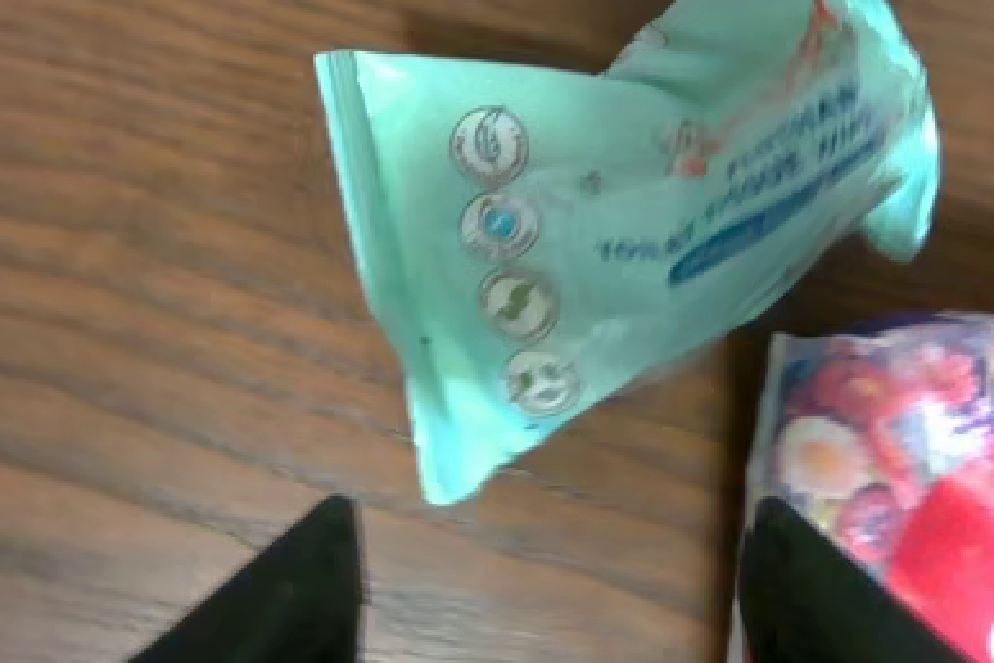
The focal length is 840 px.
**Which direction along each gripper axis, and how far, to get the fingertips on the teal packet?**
right: 0.9 cm, then up: 1.4 cm, then forward: 6.1 cm

